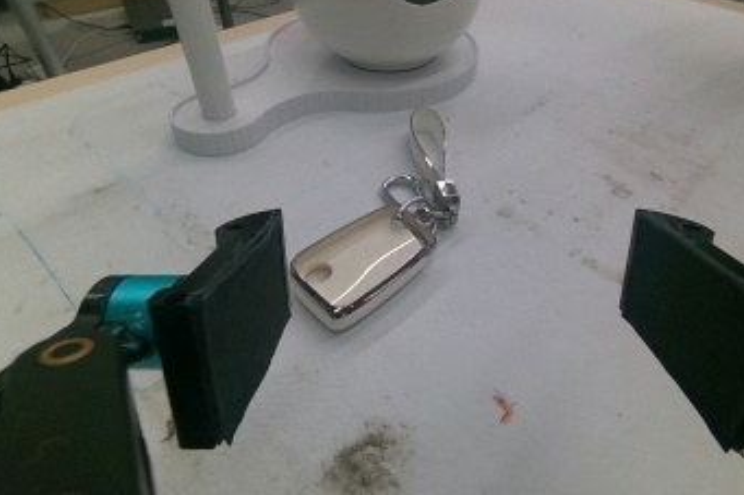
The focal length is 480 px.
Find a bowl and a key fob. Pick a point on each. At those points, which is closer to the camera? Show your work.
Bowl: at (387, 18), depth ≈ 29.9 cm
Key fob: at (352, 271), depth ≈ 21.1 cm
Compare the depths: 21.1 < 29.9
Closer: key fob
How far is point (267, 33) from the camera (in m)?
0.408
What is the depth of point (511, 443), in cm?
17.1
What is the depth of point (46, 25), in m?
2.001
